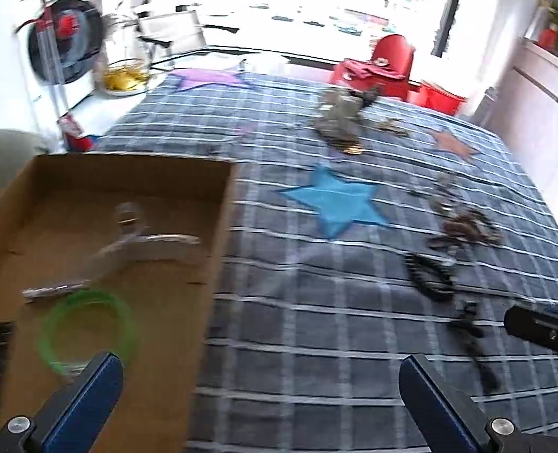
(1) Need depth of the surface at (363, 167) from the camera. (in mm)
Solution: Roughly 431 millimeters
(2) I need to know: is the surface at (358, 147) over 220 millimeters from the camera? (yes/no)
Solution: Yes
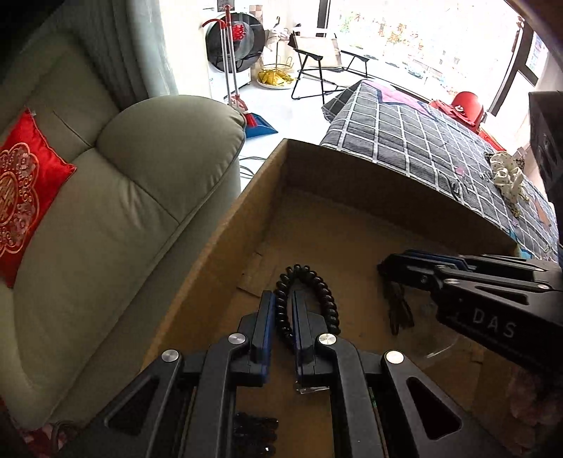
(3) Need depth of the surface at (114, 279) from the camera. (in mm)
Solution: Roughly 259 millimeters
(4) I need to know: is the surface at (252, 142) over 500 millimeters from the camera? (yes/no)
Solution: Yes
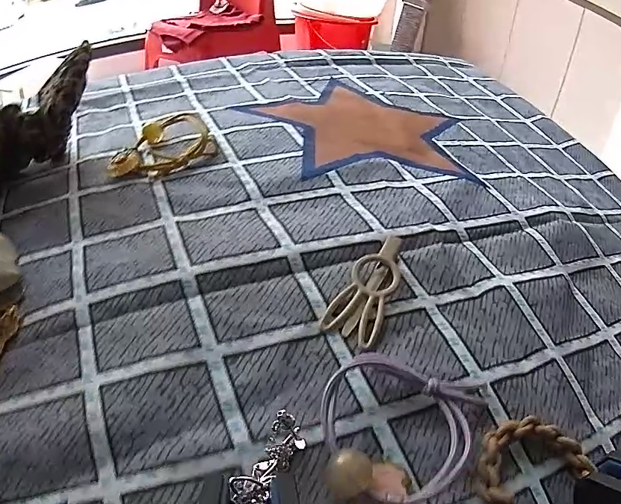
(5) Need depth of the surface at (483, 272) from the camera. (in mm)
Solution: Roughly 196 millimeters
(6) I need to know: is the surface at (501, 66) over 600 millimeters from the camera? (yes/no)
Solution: Yes
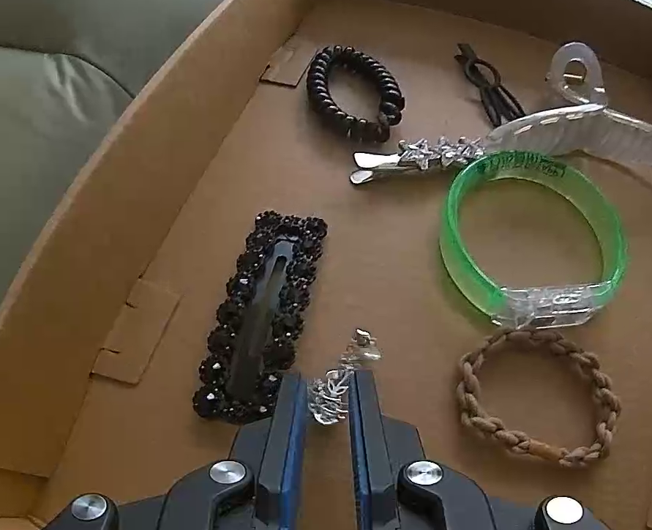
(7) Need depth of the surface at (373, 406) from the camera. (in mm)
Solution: Roughly 103 millimeters
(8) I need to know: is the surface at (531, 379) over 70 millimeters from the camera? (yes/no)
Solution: Yes
